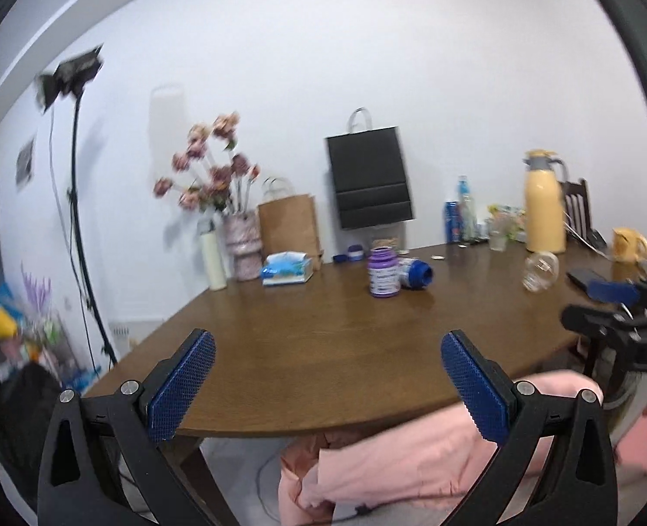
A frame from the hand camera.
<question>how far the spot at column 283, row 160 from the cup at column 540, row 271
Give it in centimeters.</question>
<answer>About 87.5 cm</answer>
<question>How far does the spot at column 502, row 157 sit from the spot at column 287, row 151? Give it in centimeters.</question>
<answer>About 93.2 cm</answer>
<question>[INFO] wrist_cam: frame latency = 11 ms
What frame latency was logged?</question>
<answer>The logged frame latency was 11 ms.</answer>
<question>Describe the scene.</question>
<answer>A brown table with a curved edge stands against a white wall, holding bottles, bags, flowers and other household items. Pink fabric is draped below the table's front edge, and a black lamp stand is on the left. Two black gripper fingers with blue pads reach in from the bottom.</answer>
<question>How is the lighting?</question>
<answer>The scene is brightly and fairly evenly lit, with soft shadows on the white wall.</answer>
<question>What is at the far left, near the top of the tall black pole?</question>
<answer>It is a black lamp head mounted on the stand.</answer>
